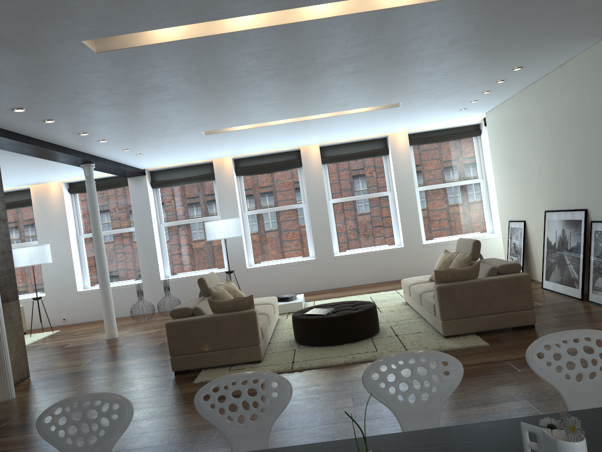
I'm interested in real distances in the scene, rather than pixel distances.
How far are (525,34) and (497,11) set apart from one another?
37.5 inches

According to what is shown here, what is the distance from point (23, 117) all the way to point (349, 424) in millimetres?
4635

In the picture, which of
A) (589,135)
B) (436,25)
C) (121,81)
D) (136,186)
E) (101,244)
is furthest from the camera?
(136,186)

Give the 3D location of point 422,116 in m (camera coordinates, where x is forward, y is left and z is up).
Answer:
(9.11, -2.13, 1.91)

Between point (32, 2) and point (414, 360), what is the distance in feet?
13.8

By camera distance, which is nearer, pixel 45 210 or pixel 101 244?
pixel 101 244

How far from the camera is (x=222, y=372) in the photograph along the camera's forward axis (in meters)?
5.48

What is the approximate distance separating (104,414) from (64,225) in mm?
9704

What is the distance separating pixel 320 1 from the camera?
3.70m

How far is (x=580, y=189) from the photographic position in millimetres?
6632

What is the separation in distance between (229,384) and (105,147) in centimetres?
648

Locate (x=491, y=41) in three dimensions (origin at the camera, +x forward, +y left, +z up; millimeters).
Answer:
(5231, -1908, 1849)

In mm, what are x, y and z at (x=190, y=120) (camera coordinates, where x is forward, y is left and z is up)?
(6876, 1454, 1392)

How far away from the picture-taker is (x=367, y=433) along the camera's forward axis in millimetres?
3496

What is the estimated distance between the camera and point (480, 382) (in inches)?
164

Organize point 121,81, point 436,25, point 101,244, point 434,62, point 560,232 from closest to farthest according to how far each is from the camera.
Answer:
point 436,25 → point 121,81 → point 434,62 → point 560,232 → point 101,244

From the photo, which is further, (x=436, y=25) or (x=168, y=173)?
(x=168, y=173)

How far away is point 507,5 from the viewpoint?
14.1 feet

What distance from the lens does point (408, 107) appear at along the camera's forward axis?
26.6 feet

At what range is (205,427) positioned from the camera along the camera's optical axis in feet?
13.2

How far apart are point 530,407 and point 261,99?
438 cm

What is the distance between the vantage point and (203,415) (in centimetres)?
225
